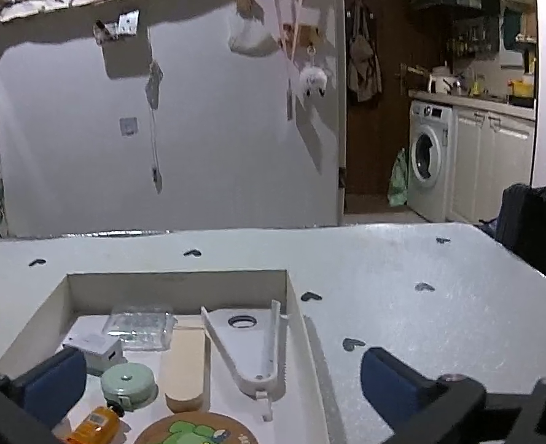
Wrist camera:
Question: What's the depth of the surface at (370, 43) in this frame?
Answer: The depth is 3246 mm.

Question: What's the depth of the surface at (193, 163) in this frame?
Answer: The depth is 1407 mm.

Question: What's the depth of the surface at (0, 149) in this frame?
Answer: The depth is 1316 mm.

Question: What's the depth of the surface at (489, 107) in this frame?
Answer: The depth is 2260 mm.

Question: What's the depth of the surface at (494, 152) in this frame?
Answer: The depth is 2245 mm.

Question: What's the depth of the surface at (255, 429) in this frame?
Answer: The depth is 340 mm.

